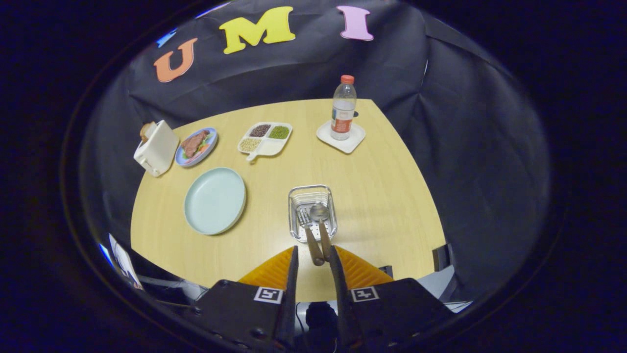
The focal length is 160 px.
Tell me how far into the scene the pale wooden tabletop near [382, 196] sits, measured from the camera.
0.356 meters
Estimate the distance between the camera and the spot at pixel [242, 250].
0.293 meters
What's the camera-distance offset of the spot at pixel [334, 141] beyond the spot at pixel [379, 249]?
0.180 meters
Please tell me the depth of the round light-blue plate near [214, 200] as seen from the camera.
0.359 meters
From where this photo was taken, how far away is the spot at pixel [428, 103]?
0.597 meters
